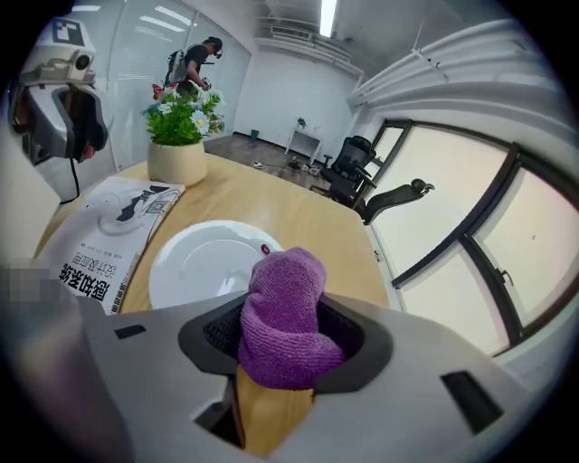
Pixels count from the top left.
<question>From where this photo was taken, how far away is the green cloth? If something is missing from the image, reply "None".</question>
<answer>None</answer>
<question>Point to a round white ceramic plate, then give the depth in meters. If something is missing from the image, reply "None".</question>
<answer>x=204, y=263, 0.133 m</answer>
